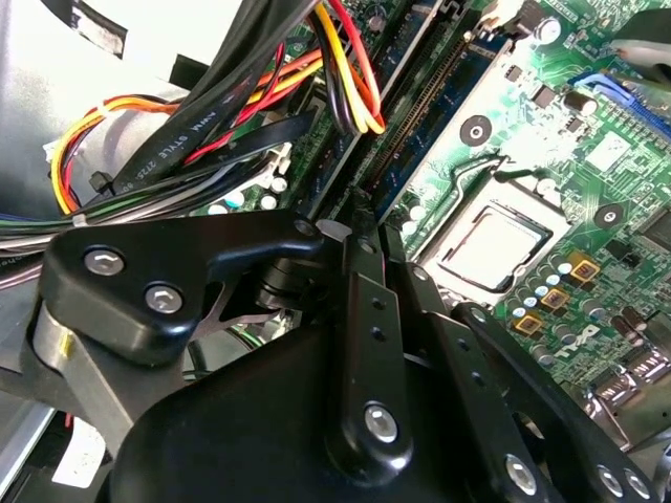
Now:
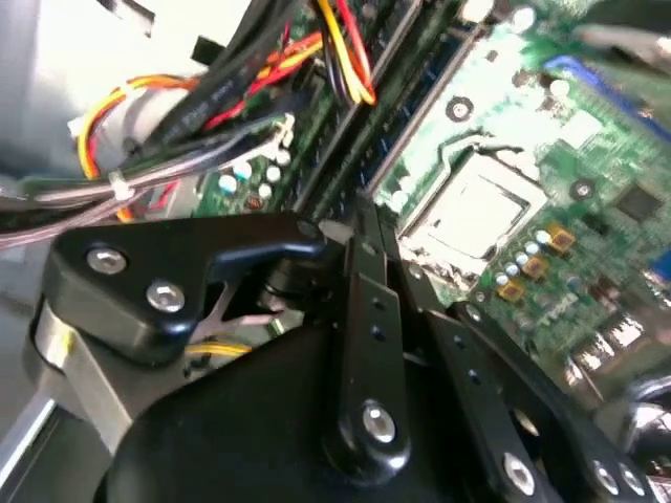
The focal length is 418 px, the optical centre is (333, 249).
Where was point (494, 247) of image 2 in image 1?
[510, 278]
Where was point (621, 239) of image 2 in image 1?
[649, 268]
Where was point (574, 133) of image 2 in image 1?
[600, 156]
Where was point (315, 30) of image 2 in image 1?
[314, 47]
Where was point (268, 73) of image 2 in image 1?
[260, 98]
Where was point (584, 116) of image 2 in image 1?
[612, 138]
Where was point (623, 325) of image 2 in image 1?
[648, 358]
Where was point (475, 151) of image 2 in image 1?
[492, 176]
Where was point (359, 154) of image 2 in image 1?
[364, 179]
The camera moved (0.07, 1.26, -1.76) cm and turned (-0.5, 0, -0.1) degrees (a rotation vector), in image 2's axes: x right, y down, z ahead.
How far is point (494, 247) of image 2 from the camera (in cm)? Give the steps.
In image 1: (510, 278)
Lens distortion: small
With the camera's turn undone = (510, 278) rotated by (0.5, 0, 0.1) degrees = (510, 275)
Disparity in y = 275 - 247 = 28 px
Pixels from centre = 275 - 249 = 26 px
Depth = (focal length · move down - pixels from centre · move ahead) / disparity = (418 · 1.26 - 26 · (-1.76)) / 28 = (526.68 - (-45.76)) / 28 = 572.44 / 28 = 20.4 cm
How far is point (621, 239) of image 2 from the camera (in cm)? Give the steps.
In image 1: (649, 268)
Lens distortion: small
With the camera's turn undone = (649, 268) rotated by (0.5, 0, 0.1) degrees = (649, 265)
Disparity in x = 649 - 621 = 28 px
Pixels from centre = 649 - 333 = 316 px
Depth = (focal length · move right - pixels from centre · move ahead) / disparity = (418 · 0.07 - 316 · (-1.76)) / 28 = (29.26 - (-556.16)) / 28 = 585.42 / 28 = 20.9 cm
